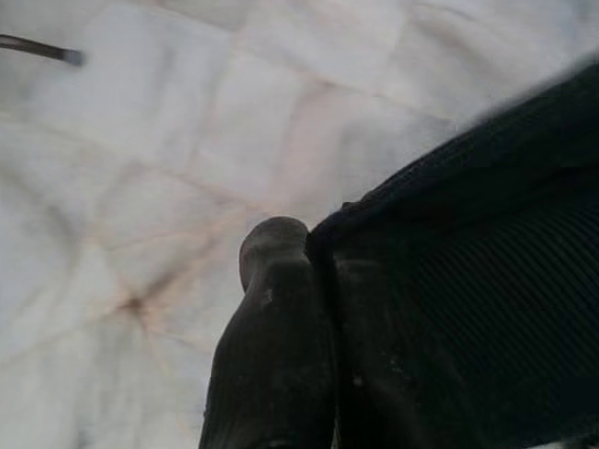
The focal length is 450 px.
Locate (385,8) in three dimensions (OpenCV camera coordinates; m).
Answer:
(0.155, -0.391, 0.806)

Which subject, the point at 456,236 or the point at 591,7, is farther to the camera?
the point at 591,7

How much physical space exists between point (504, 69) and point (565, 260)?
2.620 ft

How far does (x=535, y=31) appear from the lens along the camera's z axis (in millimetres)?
800

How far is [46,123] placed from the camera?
2.553 ft

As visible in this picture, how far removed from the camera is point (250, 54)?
0.789 m

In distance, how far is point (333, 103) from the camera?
0.765 metres

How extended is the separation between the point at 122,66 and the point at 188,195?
11.11 inches

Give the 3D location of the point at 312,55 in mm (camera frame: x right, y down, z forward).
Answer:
(22, -299, 786)

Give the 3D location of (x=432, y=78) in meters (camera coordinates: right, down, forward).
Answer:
(0.230, -0.254, 0.779)

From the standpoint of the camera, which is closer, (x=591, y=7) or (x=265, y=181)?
(x=265, y=181)

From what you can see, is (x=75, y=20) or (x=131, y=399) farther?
(x=75, y=20)

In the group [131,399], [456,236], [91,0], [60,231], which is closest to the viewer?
[456,236]

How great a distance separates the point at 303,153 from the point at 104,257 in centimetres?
36.5

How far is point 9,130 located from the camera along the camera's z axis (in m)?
0.778

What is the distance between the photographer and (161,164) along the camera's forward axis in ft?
2.457

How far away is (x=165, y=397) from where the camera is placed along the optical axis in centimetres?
65.5

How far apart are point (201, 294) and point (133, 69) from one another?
0.428 metres

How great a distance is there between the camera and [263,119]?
759 millimetres

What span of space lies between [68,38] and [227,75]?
1.034 feet

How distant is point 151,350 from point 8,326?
0.257 metres

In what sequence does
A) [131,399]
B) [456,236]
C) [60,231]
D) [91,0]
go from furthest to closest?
[91,0] > [60,231] > [131,399] > [456,236]

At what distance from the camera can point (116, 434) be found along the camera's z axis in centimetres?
64.8
